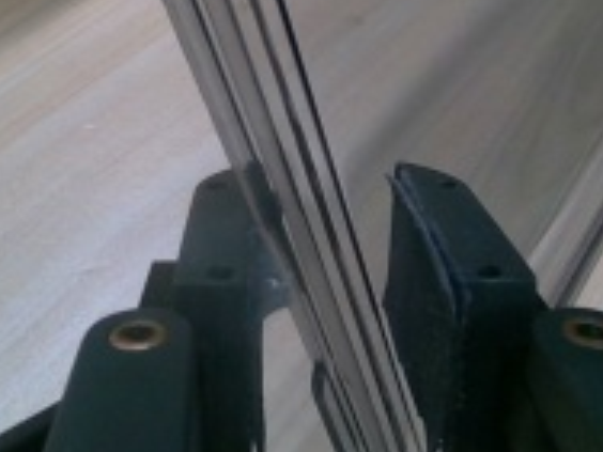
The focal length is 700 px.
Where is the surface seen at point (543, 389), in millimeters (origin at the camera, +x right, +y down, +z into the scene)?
(24, 16, 71)

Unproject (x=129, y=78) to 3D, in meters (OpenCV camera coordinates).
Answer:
(-0.053, -0.045, 0.207)

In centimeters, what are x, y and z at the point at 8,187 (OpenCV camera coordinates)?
(-7.8, -1.0, 18.1)

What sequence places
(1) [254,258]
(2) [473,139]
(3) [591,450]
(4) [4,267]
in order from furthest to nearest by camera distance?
(2) [473,139]
(4) [4,267]
(1) [254,258]
(3) [591,450]

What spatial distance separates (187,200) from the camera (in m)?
0.192

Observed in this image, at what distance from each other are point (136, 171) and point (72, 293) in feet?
0.131

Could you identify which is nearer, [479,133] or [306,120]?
[306,120]

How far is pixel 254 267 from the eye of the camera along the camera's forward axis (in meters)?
0.082

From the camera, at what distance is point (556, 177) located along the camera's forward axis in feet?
0.753

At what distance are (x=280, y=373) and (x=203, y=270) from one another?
0.100 meters

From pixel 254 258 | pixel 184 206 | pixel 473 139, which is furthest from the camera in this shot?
pixel 473 139

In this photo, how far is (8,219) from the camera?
17.6 centimetres

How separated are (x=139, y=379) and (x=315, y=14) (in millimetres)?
197

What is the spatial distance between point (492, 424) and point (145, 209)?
0.126m

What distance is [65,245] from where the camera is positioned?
0.581 feet

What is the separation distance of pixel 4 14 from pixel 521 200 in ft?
0.562

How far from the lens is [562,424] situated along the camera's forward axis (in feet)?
0.218

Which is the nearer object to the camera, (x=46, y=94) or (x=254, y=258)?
(x=254, y=258)

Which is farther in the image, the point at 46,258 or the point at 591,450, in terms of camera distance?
the point at 46,258

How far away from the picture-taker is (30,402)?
0.157 meters

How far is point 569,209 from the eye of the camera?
225mm

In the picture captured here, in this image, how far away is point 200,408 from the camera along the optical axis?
0.073m

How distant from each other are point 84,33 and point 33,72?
0.072ft
